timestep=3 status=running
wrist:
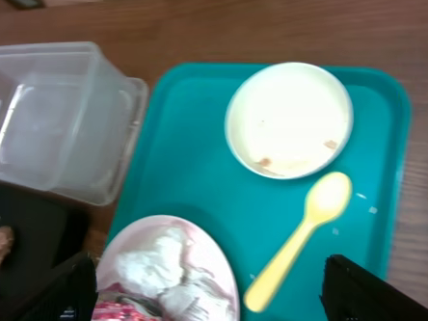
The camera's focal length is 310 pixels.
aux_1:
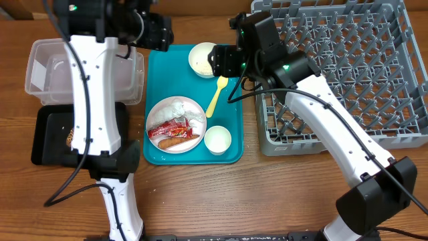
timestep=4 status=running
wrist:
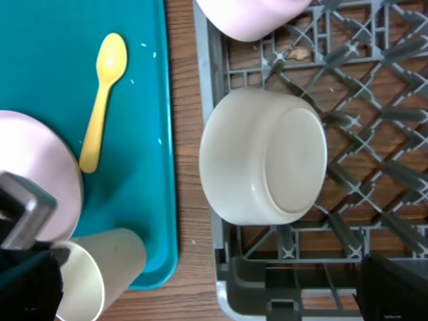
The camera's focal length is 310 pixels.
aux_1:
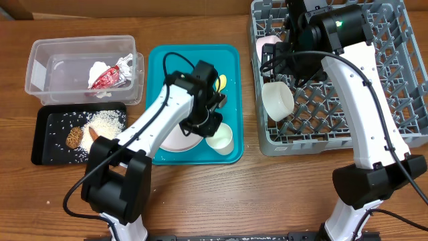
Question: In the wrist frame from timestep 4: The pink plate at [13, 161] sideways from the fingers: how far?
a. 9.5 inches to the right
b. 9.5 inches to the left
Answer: b.

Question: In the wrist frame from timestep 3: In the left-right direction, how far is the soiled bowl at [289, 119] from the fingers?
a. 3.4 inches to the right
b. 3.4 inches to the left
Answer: a.

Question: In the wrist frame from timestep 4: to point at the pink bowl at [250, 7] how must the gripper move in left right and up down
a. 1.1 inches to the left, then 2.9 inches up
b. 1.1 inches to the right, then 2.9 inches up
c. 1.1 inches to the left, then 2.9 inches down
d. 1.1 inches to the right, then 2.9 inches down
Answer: b.

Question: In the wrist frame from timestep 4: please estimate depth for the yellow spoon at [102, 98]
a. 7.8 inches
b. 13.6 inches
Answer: b.

